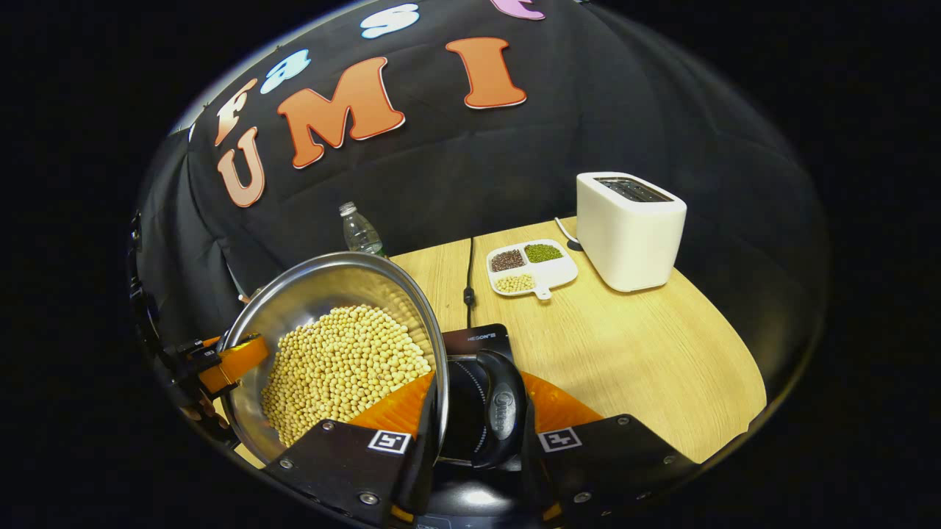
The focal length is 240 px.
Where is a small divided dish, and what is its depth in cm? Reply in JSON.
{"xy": [553, 272], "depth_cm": 37.2}
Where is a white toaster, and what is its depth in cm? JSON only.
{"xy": [632, 214], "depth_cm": 22.4}
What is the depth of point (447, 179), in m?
0.581
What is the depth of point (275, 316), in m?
0.192
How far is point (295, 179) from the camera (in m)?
0.504
